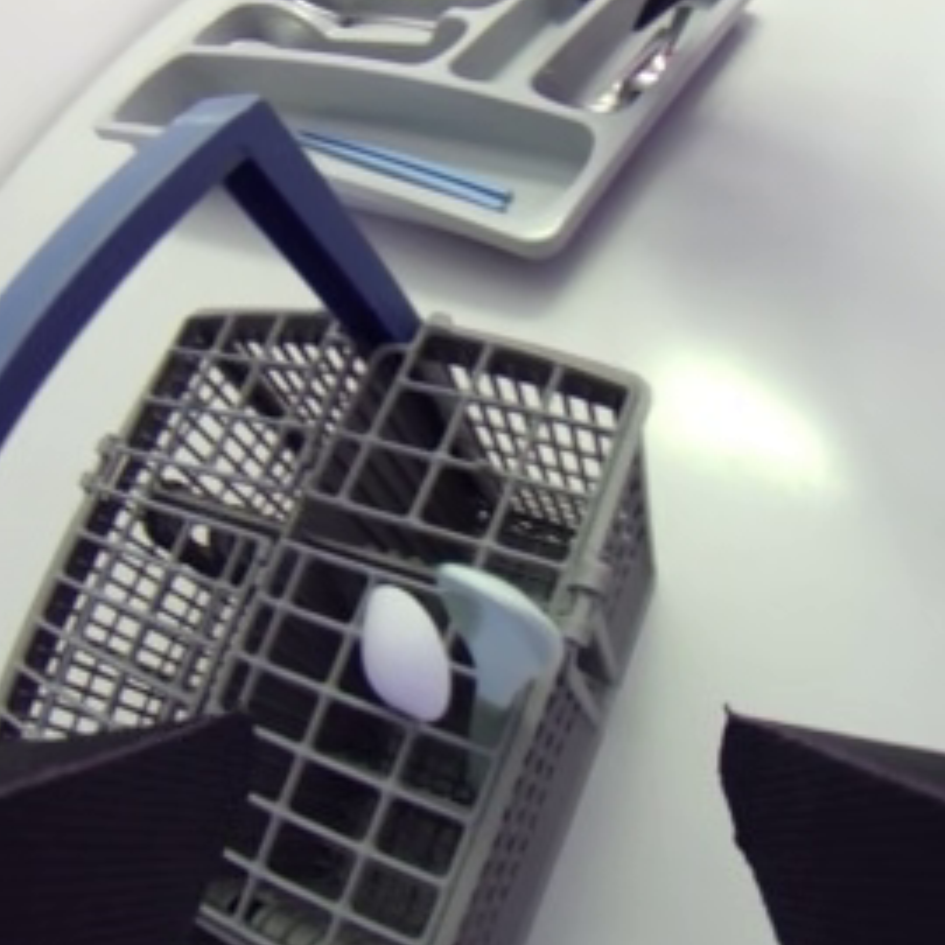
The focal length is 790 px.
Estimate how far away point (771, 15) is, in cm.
41.7
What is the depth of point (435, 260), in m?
0.380
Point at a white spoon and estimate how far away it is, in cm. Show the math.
Pixel: (404, 645)
Edges: (369, 588), (434, 719)
Size in pixels = √((434 − 369)² + (719 − 588)²) = 146 px
True size ≈ 2.8 cm
Depth = focal length × true size ÷ size in pixels = 790 × 2.8 ÷ 146 = 15.2 cm
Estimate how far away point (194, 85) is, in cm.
47.7
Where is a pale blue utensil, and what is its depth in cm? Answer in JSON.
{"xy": [502, 624], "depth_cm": 13.6}
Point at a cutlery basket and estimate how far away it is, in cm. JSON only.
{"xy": [460, 355], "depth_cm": 20.5}
